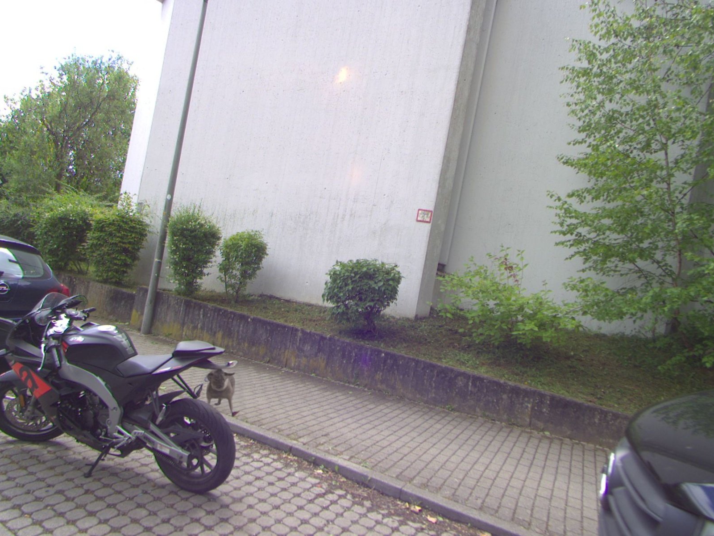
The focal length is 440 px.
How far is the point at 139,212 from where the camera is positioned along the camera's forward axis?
1010 cm

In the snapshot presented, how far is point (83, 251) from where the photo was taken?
9365mm

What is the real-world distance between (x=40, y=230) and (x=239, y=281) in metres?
5.18

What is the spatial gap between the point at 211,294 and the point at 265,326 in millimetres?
2653

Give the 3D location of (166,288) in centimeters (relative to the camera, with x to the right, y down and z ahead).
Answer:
(-374, 39, 852)

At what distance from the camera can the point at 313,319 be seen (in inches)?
289

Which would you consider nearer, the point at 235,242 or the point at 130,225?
the point at 235,242

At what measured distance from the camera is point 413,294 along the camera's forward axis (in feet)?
24.8

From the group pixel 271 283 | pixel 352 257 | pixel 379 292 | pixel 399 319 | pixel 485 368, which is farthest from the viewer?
pixel 271 283

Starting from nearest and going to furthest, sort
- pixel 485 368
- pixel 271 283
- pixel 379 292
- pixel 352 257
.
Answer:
pixel 485 368
pixel 379 292
pixel 352 257
pixel 271 283

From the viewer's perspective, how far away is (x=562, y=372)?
231 inches

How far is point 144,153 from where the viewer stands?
10.5m

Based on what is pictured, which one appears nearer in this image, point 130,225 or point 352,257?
point 352,257

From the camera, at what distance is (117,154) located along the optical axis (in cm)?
1560

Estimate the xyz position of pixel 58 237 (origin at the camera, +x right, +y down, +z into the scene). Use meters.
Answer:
(-6.43, -0.64, 9.29)

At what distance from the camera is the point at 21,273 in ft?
14.7

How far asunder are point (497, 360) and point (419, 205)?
286cm

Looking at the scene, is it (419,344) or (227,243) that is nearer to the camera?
(419,344)

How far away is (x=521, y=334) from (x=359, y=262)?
272 cm

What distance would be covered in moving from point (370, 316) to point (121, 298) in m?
5.30

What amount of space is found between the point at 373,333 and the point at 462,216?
10.7 feet

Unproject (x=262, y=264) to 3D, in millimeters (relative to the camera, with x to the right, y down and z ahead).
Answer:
(-1802, -58, 8317)

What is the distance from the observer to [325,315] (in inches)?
299
